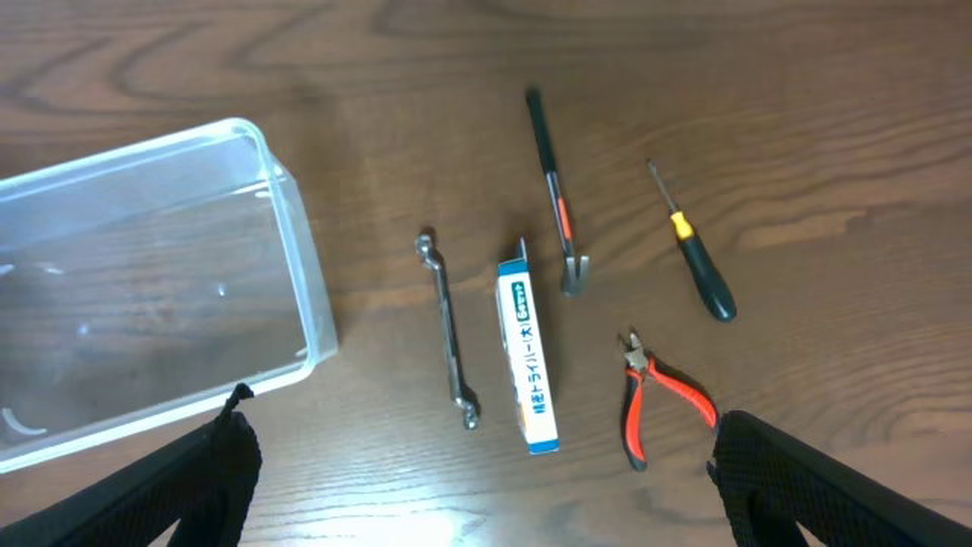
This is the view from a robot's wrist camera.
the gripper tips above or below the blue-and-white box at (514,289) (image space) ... below
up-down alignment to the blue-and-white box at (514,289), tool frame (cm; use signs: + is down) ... 8.3
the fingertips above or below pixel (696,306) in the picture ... below
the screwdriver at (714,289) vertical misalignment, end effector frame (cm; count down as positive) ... 11.0
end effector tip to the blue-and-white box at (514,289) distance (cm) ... 25.2
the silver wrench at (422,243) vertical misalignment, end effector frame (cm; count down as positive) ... 8.2
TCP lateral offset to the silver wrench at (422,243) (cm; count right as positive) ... -5.2
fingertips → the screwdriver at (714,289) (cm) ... 36.5
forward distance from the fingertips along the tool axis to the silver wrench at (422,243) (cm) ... 32.0
